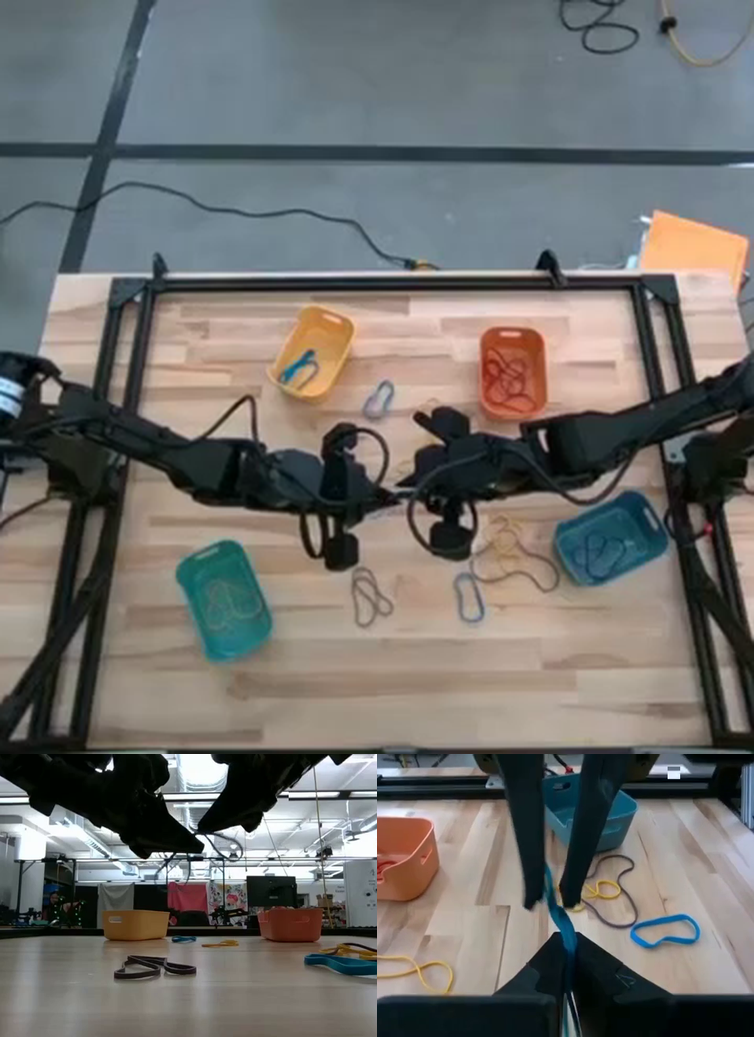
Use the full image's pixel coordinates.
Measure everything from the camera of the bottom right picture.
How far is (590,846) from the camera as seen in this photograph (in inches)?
3.23

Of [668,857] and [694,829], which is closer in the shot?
[668,857]

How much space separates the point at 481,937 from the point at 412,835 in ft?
0.597

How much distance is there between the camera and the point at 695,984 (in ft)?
0.769

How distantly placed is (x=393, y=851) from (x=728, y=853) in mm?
475

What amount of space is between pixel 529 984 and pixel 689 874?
1.089 feet

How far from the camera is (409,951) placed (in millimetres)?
241

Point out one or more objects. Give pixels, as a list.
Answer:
- blue rubber band (557, 914)

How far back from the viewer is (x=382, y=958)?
23.3cm

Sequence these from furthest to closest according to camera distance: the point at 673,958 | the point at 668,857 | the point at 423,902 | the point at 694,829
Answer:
the point at 694,829, the point at 668,857, the point at 423,902, the point at 673,958

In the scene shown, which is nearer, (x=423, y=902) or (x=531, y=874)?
(x=531, y=874)

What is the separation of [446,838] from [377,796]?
225 mm

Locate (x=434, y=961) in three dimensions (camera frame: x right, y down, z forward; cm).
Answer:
(-12.8, 6.4, 23.5)

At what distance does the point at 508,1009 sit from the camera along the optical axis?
3.5cm

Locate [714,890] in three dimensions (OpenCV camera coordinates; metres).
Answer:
(0.180, -0.006, 0.324)

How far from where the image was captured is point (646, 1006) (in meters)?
0.042

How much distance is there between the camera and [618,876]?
334 mm

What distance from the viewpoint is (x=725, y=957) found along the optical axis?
0.839 ft
